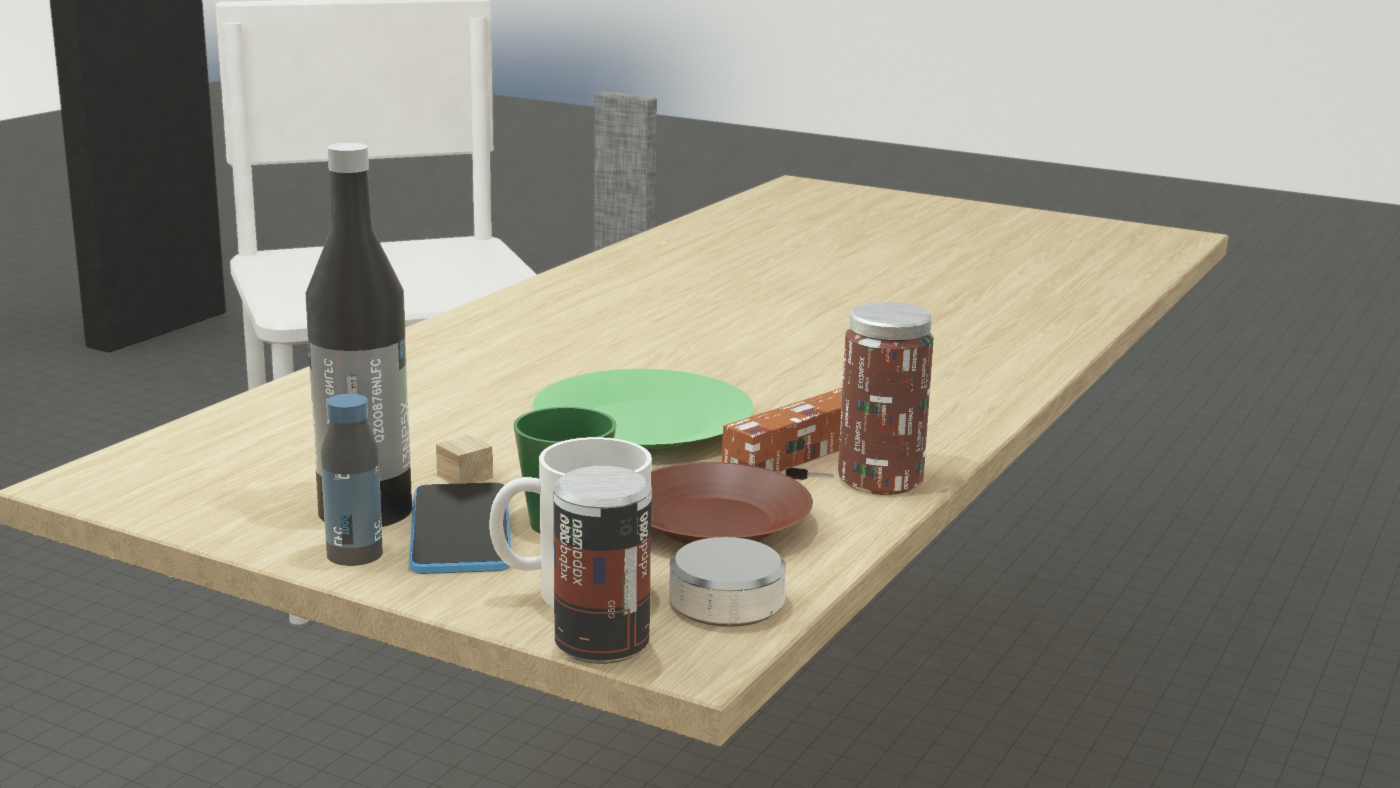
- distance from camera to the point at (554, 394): 1.60 meters
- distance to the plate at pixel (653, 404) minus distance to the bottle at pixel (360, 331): 0.33 meters
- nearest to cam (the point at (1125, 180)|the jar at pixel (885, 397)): The jar at pixel (885, 397)
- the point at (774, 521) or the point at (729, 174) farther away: The point at (729, 174)
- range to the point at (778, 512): 1.38 meters
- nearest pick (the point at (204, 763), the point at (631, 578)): The point at (631, 578)
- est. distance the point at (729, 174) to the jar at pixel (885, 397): 4.14 meters
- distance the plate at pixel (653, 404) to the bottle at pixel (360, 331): 0.40 meters
